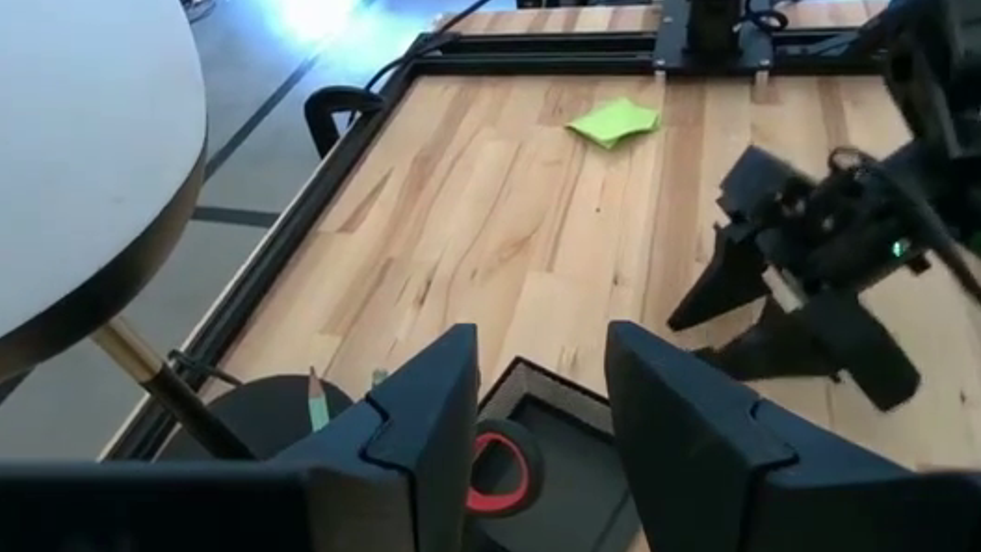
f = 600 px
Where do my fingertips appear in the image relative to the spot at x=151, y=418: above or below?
In the image, the fingertips are above the spot at x=151, y=418.
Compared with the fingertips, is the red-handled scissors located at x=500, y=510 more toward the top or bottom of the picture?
The red-handled scissors located at x=500, y=510 is nearer the bottom of the picture than the fingertips.
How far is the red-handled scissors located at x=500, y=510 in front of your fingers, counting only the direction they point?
168 millimetres or so.
